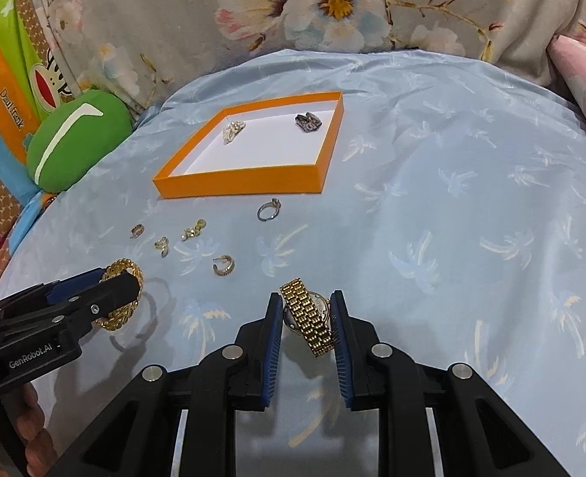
For this image, determine the depth of the gold watch at 307,317. Tell me briefly.
The range from the camera to the gold watch at 307,317 is 5in.
Say the depth of the cloth at 498,227. Tell me briefly.
The cloth at 498,227 appears at a camera distance of 7in.
Would you say point 125,64 is behind point 203,356, depth-wise, from the camera's view? Answer yes or no.
Yes.
Checking: how far is the cloth at 498,227 from the gold watch at 307,317? Tell me briefly.
Measured point to point, the cloth at 498,227 and the gold watch at 307,317 are 7in apart.
Compare point 289,380 with point 254,384: which one is closer to the camera? Tell me briefly.
Comparing how far point 289,380 and point 254,384 are from the camera, the nearer is point 254,384.
